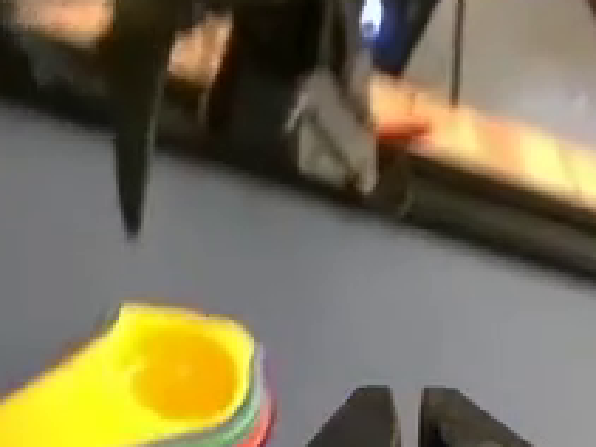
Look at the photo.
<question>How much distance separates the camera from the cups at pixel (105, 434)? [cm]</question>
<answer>31.1</answer>
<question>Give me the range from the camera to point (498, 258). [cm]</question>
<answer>59.6</answer>
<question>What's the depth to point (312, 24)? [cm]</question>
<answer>53.8</answer>
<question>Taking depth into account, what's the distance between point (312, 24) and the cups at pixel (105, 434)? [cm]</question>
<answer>30.2</answer>
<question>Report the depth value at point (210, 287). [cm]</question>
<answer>48.9</answer>
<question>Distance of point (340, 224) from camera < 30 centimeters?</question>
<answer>No.</answer>
